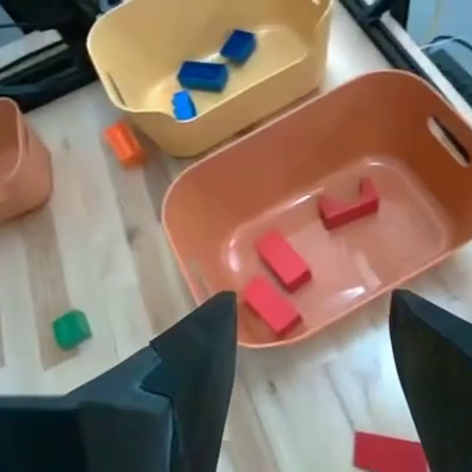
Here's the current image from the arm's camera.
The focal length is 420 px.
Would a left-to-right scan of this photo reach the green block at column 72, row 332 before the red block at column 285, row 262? yes
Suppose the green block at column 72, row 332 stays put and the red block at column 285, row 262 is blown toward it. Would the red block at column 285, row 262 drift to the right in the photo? no
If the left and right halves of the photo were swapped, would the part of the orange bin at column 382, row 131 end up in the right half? no
